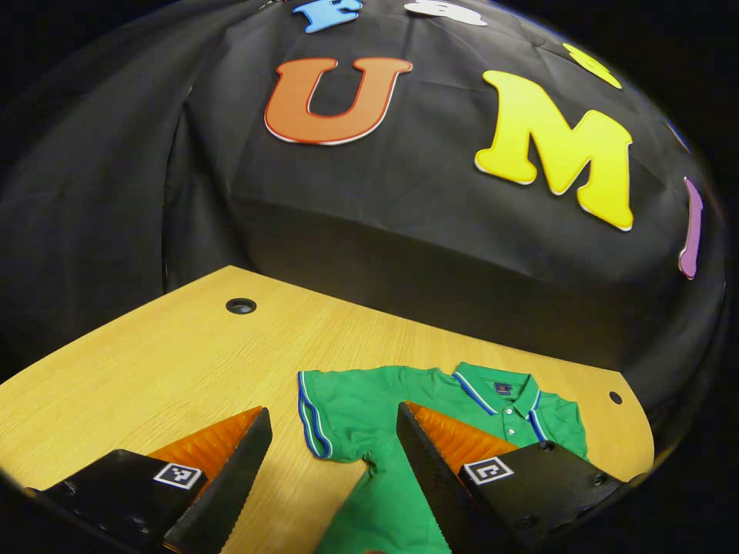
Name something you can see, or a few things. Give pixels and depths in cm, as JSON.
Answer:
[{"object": "wooden table", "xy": [175, 369], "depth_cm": 22.7}, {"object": "green polo shirt", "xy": [382, 431], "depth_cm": 23.0}]

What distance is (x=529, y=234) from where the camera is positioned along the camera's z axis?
387 millimetres

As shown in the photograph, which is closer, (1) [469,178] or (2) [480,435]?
(2) [480,435]

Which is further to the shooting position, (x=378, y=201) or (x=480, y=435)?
(x=378, y=201)

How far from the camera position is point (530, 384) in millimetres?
311

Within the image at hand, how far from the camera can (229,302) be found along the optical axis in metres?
0.402

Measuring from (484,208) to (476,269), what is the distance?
129mm

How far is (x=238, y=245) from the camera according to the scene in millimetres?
526

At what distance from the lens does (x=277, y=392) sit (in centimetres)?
25.8

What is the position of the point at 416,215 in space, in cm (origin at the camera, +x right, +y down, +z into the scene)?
(8.7, -12.8, 43.5)

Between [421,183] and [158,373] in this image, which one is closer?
[158,373]

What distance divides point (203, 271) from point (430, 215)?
0.579 meters

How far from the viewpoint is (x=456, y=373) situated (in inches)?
13.54

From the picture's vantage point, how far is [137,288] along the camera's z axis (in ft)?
1.481

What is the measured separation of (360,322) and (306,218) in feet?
0.842

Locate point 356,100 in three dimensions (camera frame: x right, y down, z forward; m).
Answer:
(-0.013, -0.414, 0.386)

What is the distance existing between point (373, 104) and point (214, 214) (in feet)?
1.522

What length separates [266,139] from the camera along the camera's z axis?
42.6 cm
